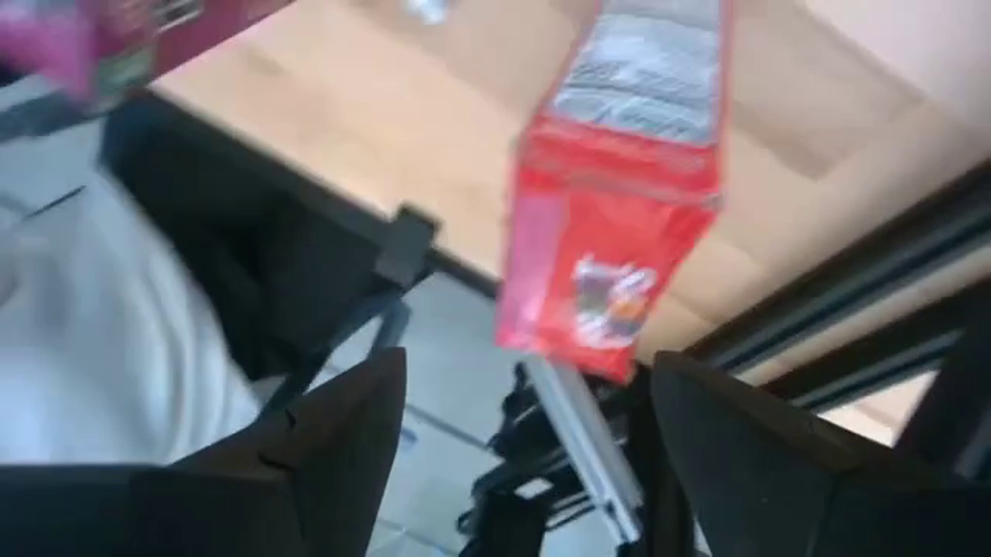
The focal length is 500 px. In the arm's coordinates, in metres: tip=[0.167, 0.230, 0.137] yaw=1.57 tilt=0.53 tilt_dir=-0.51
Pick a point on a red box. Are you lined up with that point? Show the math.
Red box: at (620, 201)
Spot straight below the gripper: (561, 288)
Offset right in the picture ≈ 0.009 m
Offset up in the picture ≈ 0.027 m
Picture right, in the arm's axes = (cos(yaw), sin(yaw)) = (cos(1.57), sin(1.57)) = (0.001, 1.000)
Picture up, in the arm's axes = (-sin(yaw), cos(yaw)) = (-1.000, 0.001)
Move = offset right · picture right + offset up · picture up = 0.009 · (0.001, 1.000) + 0.027 · (-1.000, 0.001) = (-0.027, 0.009) m
Target = tip + move = (0.167, 0.230) + (-0.027, 0.009) = (0.140, 0.239) m
Length of the move = √((-0.027)² + 0.009²) = 0.028 m
Lined up (within 0.02 m)? 0.028 ≥ 0.02, so no
